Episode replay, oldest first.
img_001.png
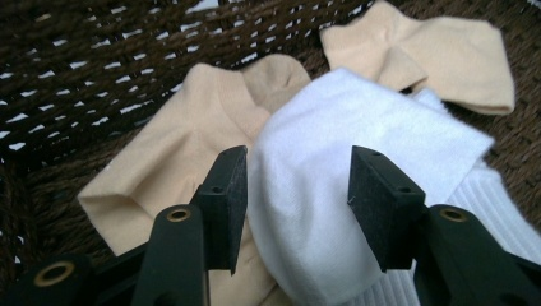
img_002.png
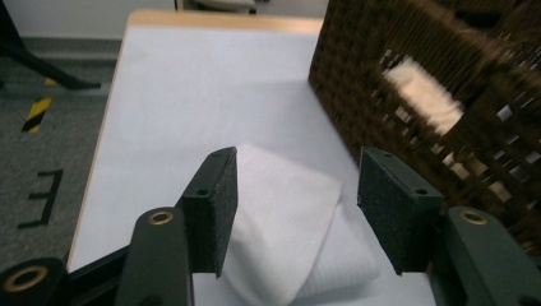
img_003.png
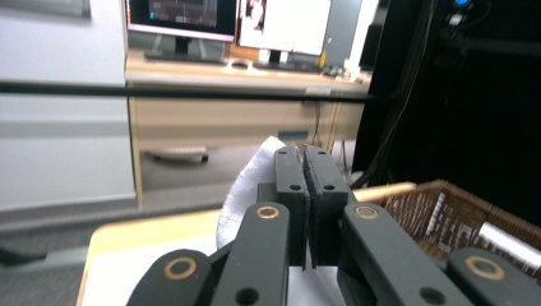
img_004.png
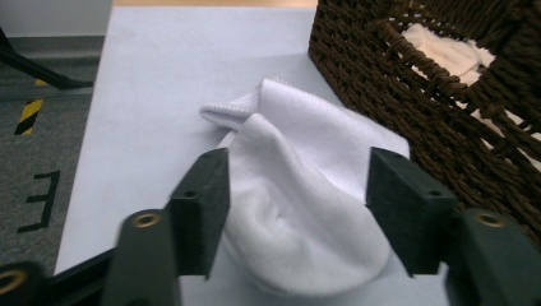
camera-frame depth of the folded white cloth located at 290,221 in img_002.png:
18.2 cm.
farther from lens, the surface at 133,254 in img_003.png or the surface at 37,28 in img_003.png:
The surface at 37,28 in img_003.png.
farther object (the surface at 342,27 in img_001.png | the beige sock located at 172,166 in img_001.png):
The surface at 342,27 in img_001.png.
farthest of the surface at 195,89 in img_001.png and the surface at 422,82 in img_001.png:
The surface at 422,82 in img_001.png.
